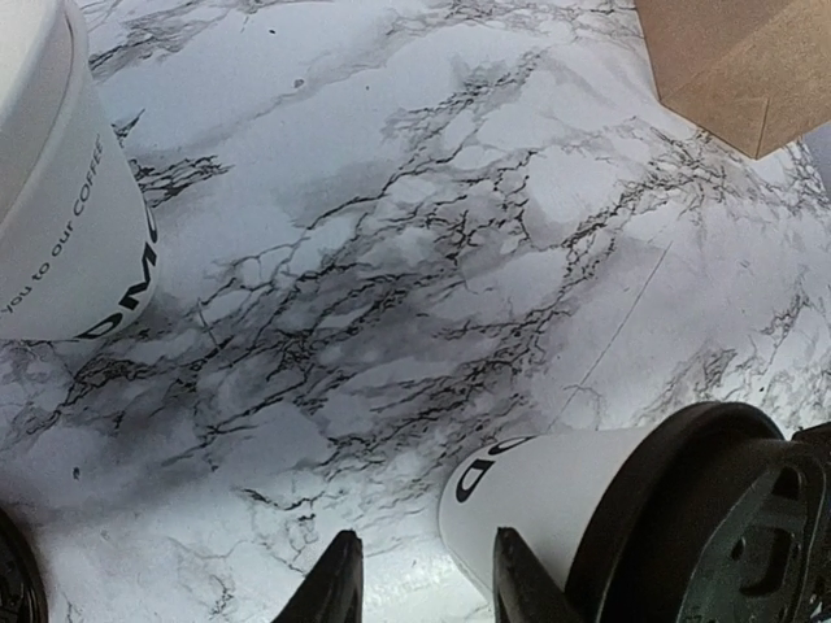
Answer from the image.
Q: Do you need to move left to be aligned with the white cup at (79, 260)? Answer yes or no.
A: Yes
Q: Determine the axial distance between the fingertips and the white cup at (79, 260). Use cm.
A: 1.9
